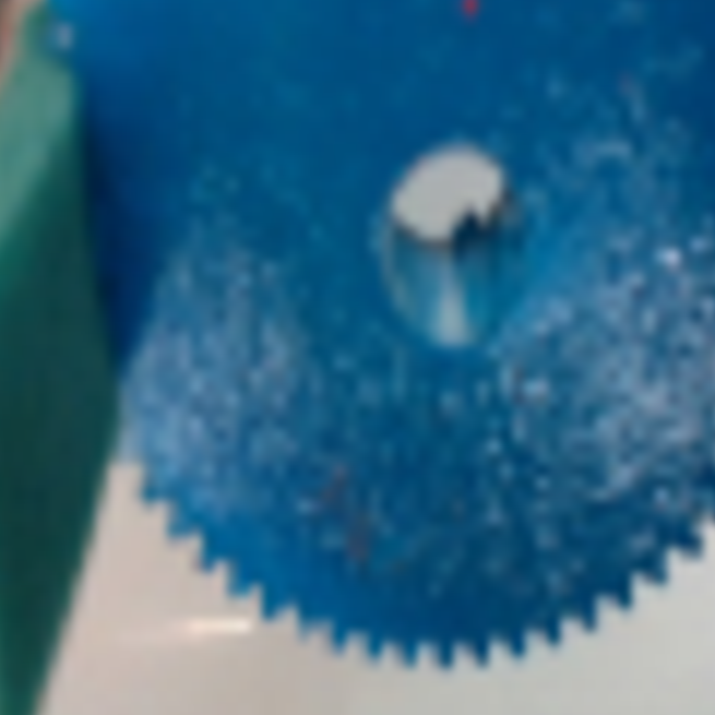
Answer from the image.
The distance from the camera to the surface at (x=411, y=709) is 321mm.
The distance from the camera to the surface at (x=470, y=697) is 319mm.
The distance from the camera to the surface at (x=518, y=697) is 318mm.
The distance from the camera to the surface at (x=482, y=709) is 320mm.
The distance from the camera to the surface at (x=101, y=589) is 320mm.
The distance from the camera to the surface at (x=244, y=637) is 317mm.
